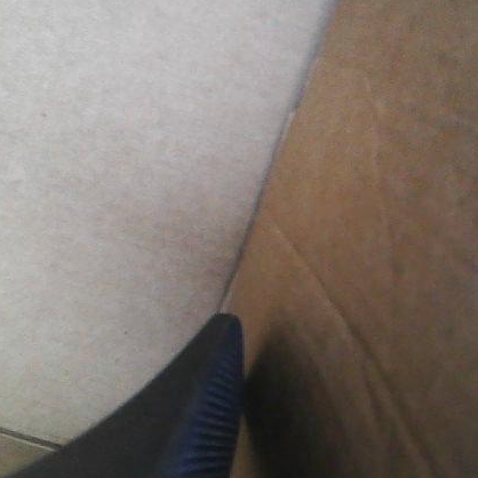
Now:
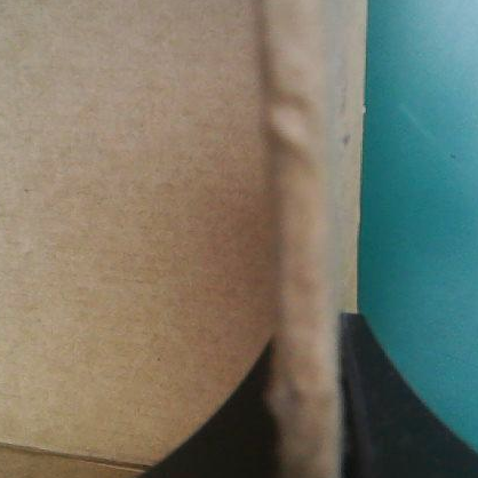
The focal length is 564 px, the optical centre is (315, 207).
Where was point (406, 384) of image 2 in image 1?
on the gripper
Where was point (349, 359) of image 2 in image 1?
on the gripper
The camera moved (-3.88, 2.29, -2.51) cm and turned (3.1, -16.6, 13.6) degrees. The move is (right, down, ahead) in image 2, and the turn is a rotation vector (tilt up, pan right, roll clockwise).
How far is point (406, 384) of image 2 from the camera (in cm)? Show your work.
In image 1: it moves with the camera, so can't triangulate
Depth ≈ 8.9 cm
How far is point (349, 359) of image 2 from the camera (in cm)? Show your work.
In image 1: it moves with the camera, so can't triangulate
Depth ≈ 9.7 cm
